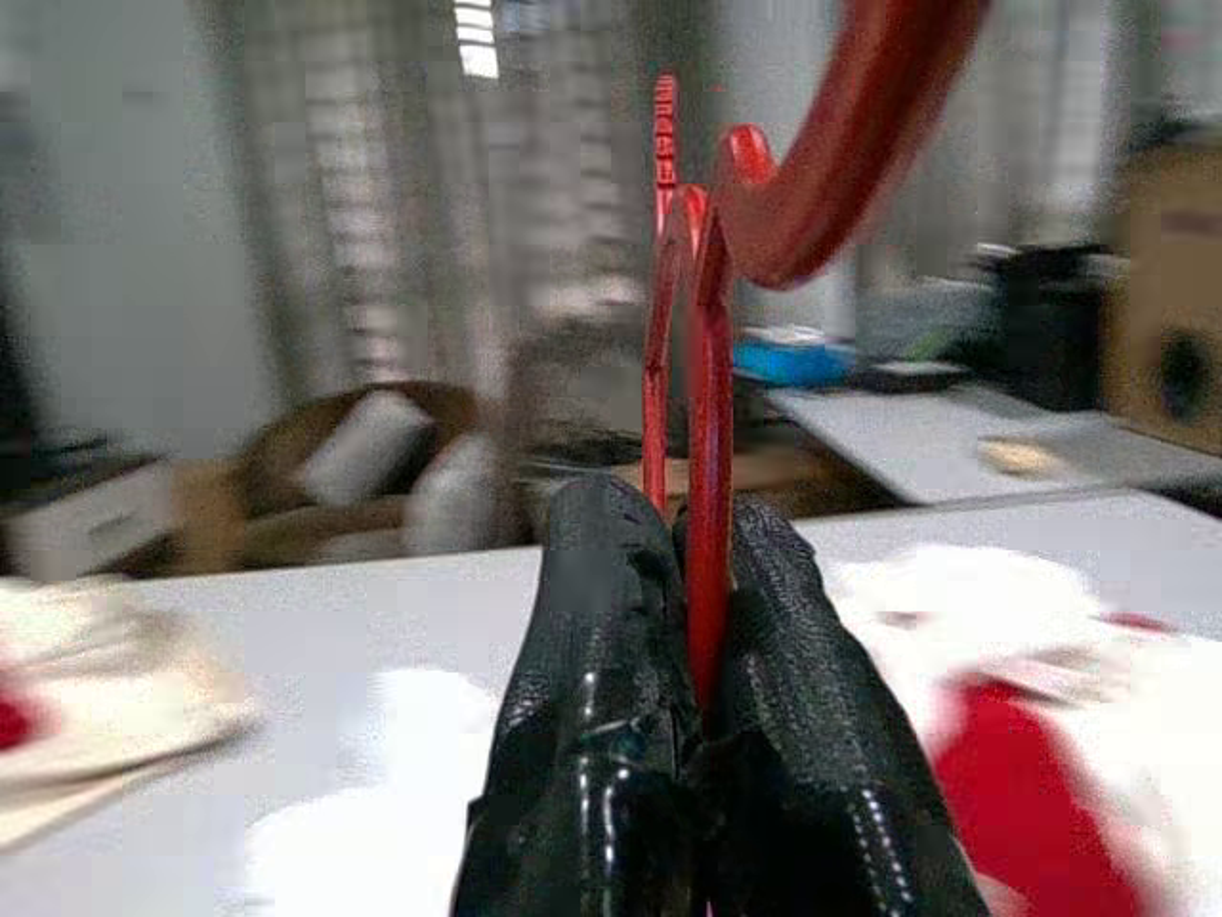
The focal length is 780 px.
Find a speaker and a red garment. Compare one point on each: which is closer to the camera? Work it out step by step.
Speaker: at (1165, 319), depth ≈ 87.2 cm
Red garment: at (1007, 778), depth ≈ 32.7 cm
Compare the depths: 32.7 < 87.2
Closer to the camera: red garment
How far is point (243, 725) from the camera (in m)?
0.502
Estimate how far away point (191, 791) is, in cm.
45.0
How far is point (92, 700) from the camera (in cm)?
55.2
